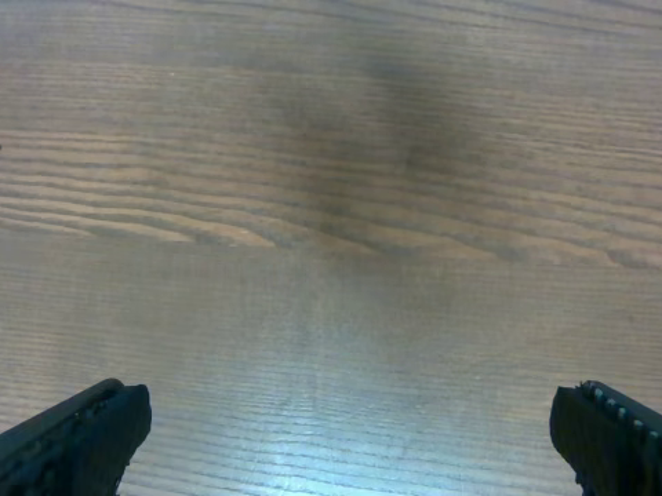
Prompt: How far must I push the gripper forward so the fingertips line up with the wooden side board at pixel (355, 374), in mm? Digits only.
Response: 168

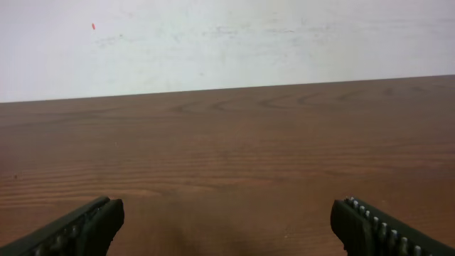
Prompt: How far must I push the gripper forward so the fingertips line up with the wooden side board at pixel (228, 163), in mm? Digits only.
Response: 233

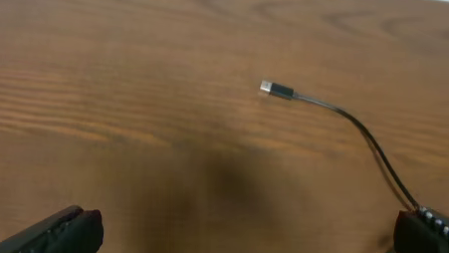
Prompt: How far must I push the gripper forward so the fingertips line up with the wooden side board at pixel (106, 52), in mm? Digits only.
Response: 308

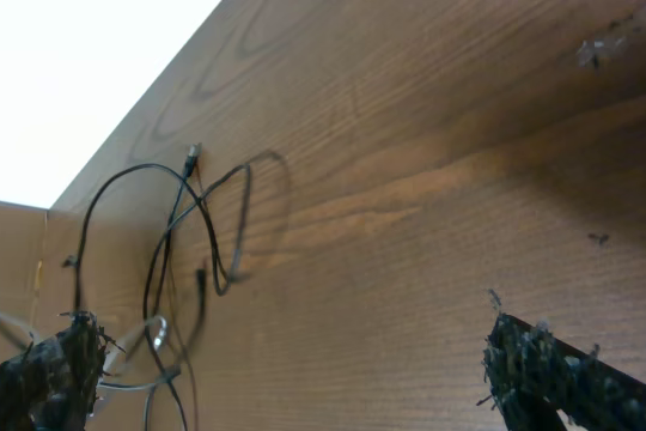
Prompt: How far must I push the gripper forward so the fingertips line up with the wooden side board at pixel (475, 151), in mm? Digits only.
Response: 140

